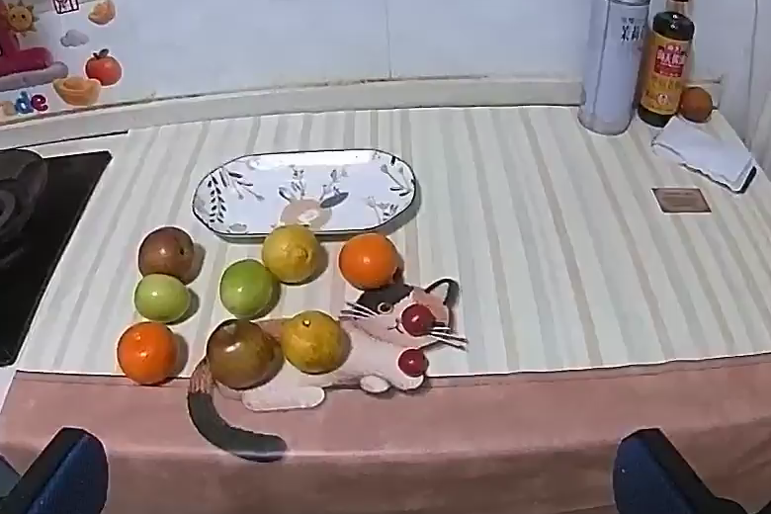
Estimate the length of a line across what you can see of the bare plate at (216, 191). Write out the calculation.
Real size ≈ 28.9 cm
Edges: (192, 200), (422, 190)
Size in the image = sqrt((422 - 192)^2 + (200 - 190)^2) = 230 px
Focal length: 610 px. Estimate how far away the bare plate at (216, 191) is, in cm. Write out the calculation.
Distance = focal length * real size / size in the image = 610 * 28.9 / 230 = 76.6 cm
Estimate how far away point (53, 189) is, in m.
0.841
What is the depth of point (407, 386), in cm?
57.0
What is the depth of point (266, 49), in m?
0.856
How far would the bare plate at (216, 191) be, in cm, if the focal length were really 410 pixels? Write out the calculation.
Distance = focal length * real size / size in the image = 410 * 28.9 / 230 = 51.5 cm
